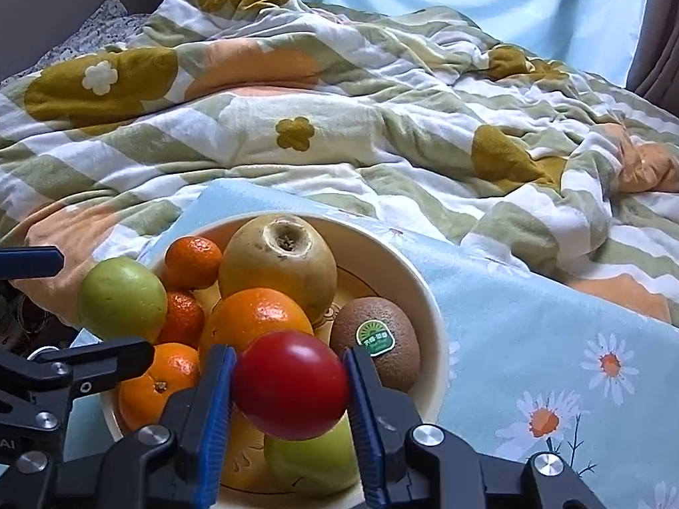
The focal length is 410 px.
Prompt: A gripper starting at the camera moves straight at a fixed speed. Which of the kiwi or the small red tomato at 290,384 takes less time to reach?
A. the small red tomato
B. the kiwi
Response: A

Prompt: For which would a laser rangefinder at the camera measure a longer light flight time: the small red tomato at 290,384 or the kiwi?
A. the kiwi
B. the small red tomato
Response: A

